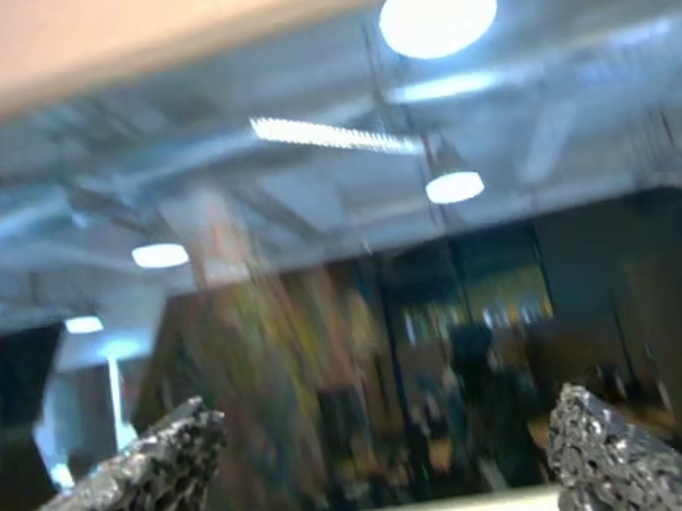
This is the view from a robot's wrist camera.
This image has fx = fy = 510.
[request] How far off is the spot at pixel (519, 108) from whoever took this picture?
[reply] 203 cm
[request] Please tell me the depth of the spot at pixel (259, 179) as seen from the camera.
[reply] 228 cm
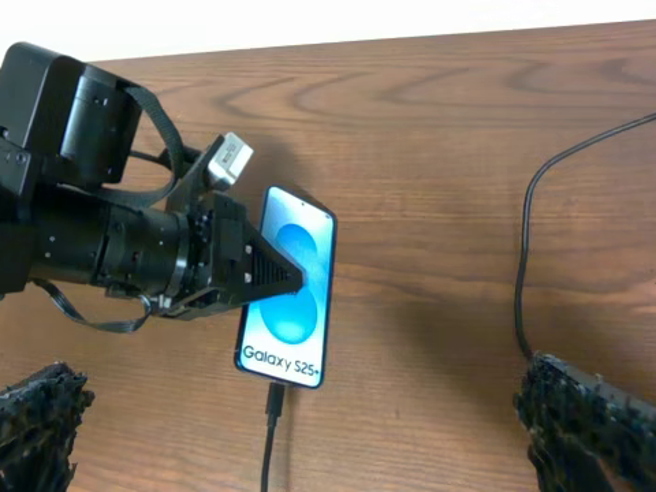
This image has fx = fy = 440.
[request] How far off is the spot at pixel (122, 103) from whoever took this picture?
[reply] 23 cm
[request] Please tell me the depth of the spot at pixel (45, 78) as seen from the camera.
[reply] 20 cm
